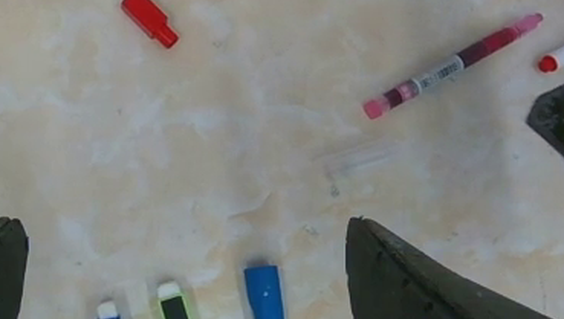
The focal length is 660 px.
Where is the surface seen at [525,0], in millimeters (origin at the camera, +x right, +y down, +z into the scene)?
(135, -90, 396)

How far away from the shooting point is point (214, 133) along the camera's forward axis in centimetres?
34.5

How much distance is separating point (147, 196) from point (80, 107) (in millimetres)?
58

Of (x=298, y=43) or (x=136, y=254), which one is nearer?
(x=136, y=254)

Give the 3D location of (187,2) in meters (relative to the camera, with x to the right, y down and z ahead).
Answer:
(-0.052, -0.085, 0.354)

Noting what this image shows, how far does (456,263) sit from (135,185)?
172mm

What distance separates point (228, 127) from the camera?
1.139ft

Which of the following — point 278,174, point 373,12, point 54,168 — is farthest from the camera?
point 373,12

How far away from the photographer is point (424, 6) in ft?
1.253

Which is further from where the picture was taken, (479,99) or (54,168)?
(479,99)

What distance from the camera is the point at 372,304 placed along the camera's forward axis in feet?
0.438

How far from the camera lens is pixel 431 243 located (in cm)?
36.0

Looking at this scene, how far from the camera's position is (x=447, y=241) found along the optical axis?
14.23 inches

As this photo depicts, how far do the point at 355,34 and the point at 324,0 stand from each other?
25 mm

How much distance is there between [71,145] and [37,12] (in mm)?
75

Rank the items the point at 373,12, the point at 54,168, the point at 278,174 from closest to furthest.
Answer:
1. the point at 54,168
2. the point at 278,174
3. the point at 373,12

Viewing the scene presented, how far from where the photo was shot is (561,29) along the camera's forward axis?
397 millimetres

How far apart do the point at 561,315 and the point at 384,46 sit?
169 mm

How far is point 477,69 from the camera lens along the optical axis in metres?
0.382

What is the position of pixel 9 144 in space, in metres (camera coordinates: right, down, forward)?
(-0.139, -0.008, 0.321)

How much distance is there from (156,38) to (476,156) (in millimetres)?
182

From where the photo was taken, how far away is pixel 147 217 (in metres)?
0.330

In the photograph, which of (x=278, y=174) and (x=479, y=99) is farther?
(x=479, y=99)
